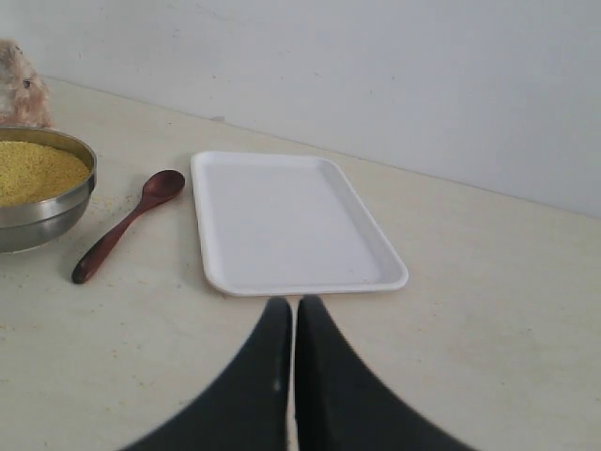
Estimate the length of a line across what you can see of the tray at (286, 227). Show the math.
Physical size: about 20.0 cm
Edges: (198, 225), (373, 218)
Size in pixels = sqrt((373 - 198)^2 + (225 - 218)^2) = 175 px
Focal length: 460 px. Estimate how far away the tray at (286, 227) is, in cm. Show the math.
Distance from the camera = focal length * physical size / size in pixels = 460 * 20.0 / 175 = 52.6 cm
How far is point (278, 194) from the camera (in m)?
0.553
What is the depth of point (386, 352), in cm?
37.6
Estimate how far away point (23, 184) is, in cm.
40.2
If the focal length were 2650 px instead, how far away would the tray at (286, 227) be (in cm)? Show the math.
Distance from the camera = focal length * physical size / size in pixels = 2650 * 20.0 / 175 = 302.9 cm
